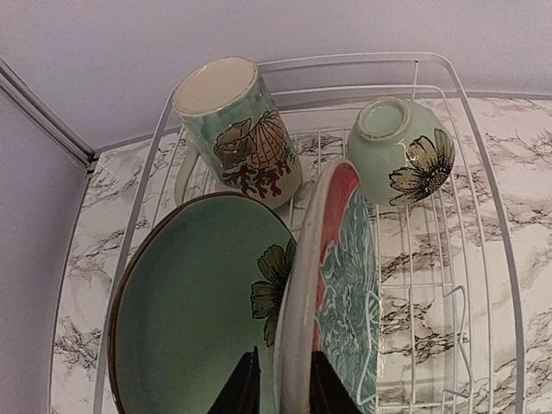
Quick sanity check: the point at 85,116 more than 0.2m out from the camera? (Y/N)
Y.
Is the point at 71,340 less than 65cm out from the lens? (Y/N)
Y.
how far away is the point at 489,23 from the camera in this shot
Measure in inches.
10.1in.
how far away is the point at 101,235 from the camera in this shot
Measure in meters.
0.390m.
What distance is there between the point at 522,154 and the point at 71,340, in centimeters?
68.4cm.
